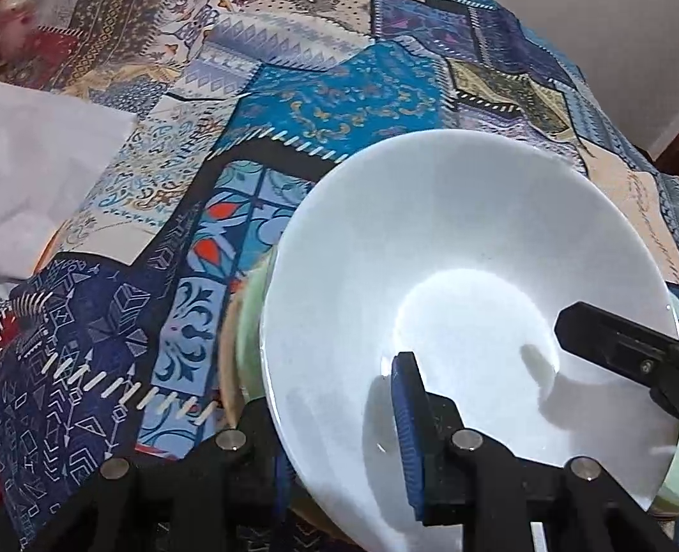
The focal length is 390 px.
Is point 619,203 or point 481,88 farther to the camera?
point 481,88

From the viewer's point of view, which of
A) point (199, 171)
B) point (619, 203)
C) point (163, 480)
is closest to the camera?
point (163, 480)

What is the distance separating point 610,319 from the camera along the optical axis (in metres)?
0.11

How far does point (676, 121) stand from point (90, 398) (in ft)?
8.70

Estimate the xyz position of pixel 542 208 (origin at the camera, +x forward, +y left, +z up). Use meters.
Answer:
(0.134, -0.078, 0.026)

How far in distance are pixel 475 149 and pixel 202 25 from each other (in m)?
0.64

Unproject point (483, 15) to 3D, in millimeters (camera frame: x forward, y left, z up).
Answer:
(605, -277, 509)

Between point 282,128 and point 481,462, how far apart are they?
10.20 inches

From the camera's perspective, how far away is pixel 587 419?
4.69 inches

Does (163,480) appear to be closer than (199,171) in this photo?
Yes

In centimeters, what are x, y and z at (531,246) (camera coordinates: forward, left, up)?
(14.1, -7.5, 1.1)

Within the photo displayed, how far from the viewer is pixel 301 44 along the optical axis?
1.491ft

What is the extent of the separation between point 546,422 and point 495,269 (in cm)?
6.3

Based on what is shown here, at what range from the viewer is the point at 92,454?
0.14 m

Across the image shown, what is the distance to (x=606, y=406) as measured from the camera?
0.385 feet

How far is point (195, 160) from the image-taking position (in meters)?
0.29

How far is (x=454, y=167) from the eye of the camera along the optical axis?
0.13 meters

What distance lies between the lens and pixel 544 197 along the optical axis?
0.13 m

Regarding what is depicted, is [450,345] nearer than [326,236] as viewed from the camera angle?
No

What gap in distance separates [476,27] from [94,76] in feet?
2.19

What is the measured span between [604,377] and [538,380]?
0.03 m

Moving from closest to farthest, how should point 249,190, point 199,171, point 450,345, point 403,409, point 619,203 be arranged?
point 403,409 < point 450,345 < point 249,190 < point 199,171 < point 619,203

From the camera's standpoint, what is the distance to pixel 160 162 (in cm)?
29.8
